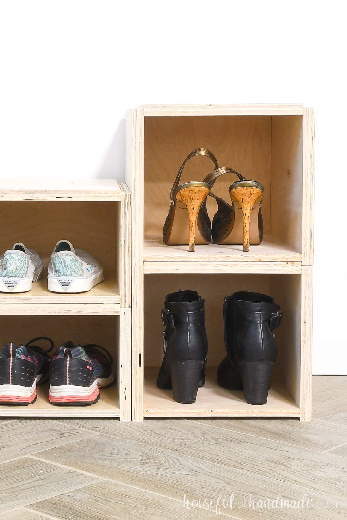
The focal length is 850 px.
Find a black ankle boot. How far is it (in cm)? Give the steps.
Position in the image: (183, 345)
Opposite edges: (182, 402), (184, 291)
Apparent size = √((184 - 182)² + (402 - 291)²) = 111 px
Real size ≈ 18.6 cm
Depth = focal length × real size / apparent size = 850 × 18.6 / 111 = 142.4 cm
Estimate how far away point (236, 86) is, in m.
1.608
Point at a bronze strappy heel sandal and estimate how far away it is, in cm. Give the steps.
Position in the image: (188, 205)
Opposite edges: (182, 244), (199, 148)
Apparent size = √((199 - 182)² + (244 - 148)²) = 97 px
Real size ≈ 16.9 cm
Depth = focal length × real size / apparent size = 850 × 16.9 / 97 = 148.1 cm
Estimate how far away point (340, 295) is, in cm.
166.0
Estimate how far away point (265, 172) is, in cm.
162.5
